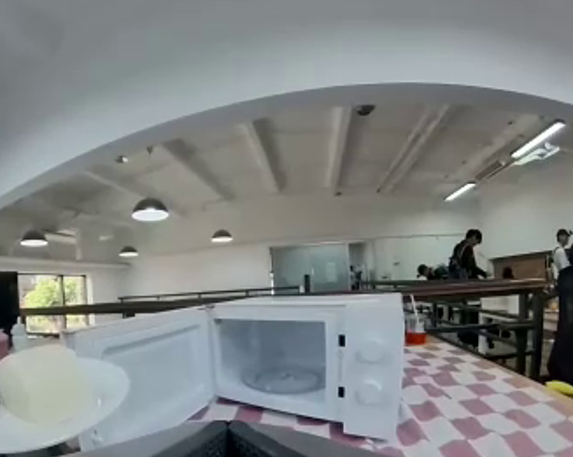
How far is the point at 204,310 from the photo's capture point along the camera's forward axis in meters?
0.581

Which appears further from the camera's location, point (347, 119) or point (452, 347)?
point (347, 119)

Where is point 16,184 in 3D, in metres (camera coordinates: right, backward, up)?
(-2.469, -1.738, 0.563)

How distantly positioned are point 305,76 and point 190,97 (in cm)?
74.2

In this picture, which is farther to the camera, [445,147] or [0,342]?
[445,147]

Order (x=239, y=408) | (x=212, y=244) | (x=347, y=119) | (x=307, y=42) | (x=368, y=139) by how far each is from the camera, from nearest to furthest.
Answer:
1. (x=239, y=408)
2. (x=307, y=42)
3. (x=347, y=119)
4. (x=368, y=139)
5. (x=212, y=244)

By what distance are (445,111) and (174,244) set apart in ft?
17.046

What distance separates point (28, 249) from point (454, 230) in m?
8.763

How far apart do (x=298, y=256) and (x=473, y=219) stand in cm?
401.9

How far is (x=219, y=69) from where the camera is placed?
65.35 inches

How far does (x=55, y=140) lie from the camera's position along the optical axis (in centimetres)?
174.9

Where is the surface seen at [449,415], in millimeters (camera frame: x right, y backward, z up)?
(359, -436, -361)

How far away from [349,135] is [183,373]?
4.434m

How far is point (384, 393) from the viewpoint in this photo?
1.249ft

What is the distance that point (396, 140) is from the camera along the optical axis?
14.566 ft

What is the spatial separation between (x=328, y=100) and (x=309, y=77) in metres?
0.181

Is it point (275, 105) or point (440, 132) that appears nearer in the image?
point (275, 105)

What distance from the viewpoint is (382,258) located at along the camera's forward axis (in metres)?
5.532

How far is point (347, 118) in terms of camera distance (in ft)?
12.493

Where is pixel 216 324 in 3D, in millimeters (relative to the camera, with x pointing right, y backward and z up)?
(-168, -599, -235)

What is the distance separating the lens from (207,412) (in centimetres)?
49.6

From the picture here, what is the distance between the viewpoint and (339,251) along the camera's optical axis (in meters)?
5.658

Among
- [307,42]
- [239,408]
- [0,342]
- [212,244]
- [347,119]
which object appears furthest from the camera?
[212,244]
